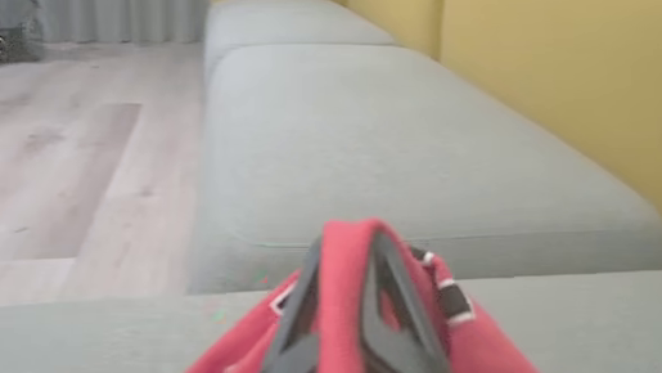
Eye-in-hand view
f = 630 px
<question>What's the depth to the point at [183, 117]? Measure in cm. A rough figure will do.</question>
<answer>228cm</answer>
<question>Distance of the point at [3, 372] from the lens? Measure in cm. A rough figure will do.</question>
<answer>40cm</answer>
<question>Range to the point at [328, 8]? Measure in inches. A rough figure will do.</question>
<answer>96in</answer>
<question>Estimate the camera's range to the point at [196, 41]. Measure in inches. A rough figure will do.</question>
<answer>149in</answer>
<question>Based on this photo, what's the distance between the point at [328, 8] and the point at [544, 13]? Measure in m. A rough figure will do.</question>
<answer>1.40m</answer>
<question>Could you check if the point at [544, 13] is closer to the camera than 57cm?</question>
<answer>No</answer>
